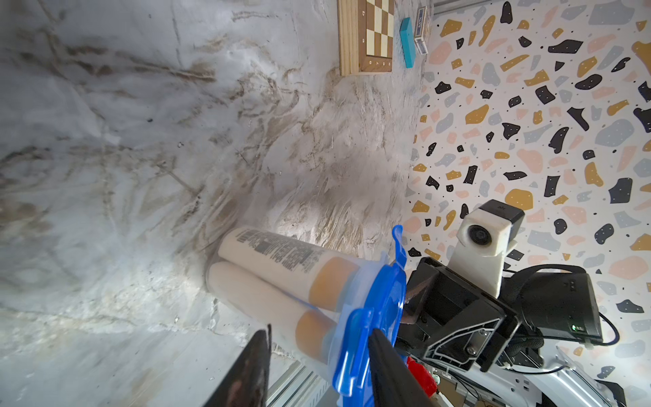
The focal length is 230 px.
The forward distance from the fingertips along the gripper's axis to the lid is 20 mm.
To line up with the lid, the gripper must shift right.
